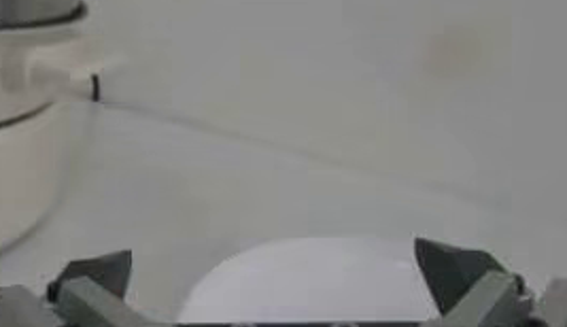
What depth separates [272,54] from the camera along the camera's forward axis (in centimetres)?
71.7

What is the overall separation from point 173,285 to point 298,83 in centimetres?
32.9

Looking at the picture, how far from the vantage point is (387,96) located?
0.711 m

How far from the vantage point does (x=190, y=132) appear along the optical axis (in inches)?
28.46

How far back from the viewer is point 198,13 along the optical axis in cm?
71.8

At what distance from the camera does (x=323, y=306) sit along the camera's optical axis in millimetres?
451

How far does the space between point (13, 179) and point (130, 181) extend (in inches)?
6.96

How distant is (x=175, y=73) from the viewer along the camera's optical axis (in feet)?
2.426

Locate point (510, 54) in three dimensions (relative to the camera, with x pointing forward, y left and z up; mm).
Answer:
(681, -219, 107)

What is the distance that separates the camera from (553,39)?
67.1cm

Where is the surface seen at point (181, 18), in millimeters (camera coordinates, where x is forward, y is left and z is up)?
(722, 108, 153)

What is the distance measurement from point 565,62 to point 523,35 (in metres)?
0.048

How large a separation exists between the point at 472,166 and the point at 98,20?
420 mm

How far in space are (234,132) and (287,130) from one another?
0.187ft

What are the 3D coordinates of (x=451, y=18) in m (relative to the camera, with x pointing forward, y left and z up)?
(0.680, -0.162, 0.142)

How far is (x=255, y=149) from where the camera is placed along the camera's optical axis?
714 millimetres

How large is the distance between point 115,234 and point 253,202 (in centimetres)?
13.7

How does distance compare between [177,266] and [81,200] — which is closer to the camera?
[177,266]

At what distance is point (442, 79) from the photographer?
697 mm
